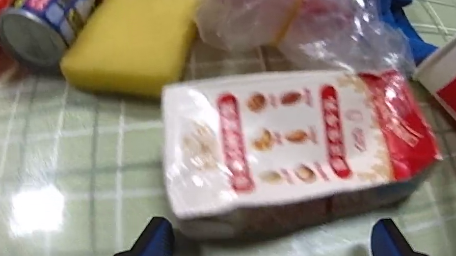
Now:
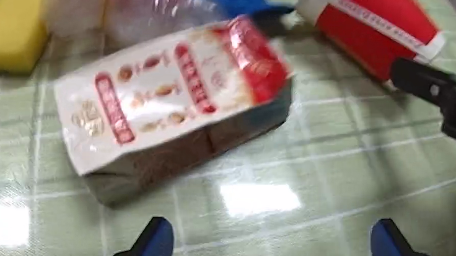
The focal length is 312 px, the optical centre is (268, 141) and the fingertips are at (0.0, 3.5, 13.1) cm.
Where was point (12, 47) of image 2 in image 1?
[152, 67]
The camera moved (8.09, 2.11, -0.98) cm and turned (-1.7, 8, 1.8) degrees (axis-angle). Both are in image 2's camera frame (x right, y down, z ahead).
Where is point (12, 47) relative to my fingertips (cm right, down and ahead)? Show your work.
Same point in image 1: (152, 67)
Lens distortion: too large to triangulate
Estimated depth ≈ 13.7 cm
Right of the camera ≈ -15.8 cm
Down from the camera ≈ -5.8 cm
Offset = (right, down, depth) − fingertips = (-15.8, -5.8, 13.7) − (0.0, 3.5, 13.1) = (-15.8, -9.3, 0.6) cm
Between the fingers? no
